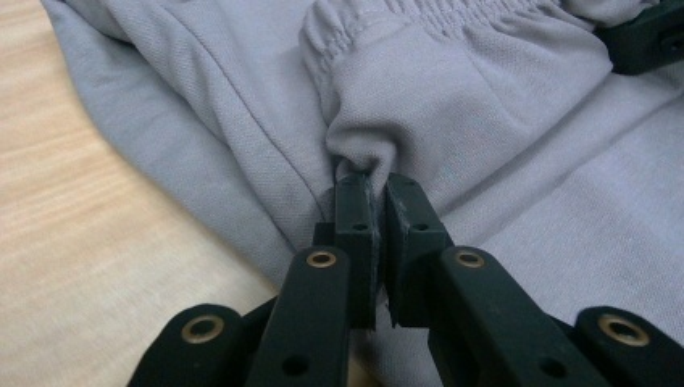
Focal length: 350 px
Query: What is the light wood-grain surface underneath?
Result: The wood-grain surface is underneath the grey fabric.
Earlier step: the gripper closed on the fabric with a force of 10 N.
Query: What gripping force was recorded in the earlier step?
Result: 10 N
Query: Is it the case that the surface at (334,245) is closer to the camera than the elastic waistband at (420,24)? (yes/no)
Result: yes
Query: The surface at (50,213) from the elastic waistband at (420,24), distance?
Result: 5.3 inches
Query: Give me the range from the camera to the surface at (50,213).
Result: 4.4 inches
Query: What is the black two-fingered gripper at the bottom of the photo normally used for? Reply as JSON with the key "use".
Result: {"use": "grasping and holding objects"}
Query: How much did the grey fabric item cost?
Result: The photo can't show what the fabric item cost.
